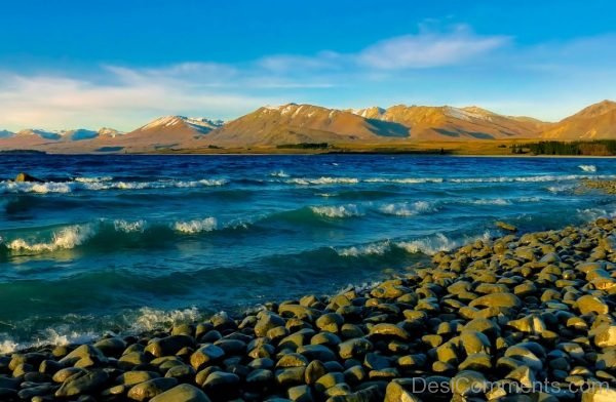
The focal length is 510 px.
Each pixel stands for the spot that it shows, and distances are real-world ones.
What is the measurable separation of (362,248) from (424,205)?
10.7 m

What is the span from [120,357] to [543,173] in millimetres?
60946

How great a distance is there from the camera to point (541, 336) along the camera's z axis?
670 cm

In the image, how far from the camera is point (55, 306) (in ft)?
29.9

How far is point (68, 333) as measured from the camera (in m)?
7.84

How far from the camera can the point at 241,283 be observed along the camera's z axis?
11.0 metres

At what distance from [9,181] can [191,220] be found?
24.2 metres

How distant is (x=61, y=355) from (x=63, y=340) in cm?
95

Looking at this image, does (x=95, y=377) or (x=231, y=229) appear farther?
(x=231, y=229)

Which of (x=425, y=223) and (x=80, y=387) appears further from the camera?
(x=425, y=223)

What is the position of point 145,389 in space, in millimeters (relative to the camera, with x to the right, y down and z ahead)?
(-1650, 1910, 5145)

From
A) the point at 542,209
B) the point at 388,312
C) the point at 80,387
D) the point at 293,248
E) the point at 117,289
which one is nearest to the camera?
the point at 80,387

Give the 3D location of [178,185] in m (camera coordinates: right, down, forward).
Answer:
(-9.45, -1.16, 36.91)

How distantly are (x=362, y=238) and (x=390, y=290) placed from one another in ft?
25.2

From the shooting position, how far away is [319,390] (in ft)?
17.0

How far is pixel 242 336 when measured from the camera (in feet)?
22.8

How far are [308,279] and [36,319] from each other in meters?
5.59

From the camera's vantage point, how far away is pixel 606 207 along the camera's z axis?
1011 inches

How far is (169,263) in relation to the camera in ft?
41.6

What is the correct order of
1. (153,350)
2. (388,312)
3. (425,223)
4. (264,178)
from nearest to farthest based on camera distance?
(153,350) < (388,312) < (425,223) < (264,178)

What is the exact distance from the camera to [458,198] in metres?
30.4

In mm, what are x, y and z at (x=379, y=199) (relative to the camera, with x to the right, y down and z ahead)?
(4169, -90, 29641)

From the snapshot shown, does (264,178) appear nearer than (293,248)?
No
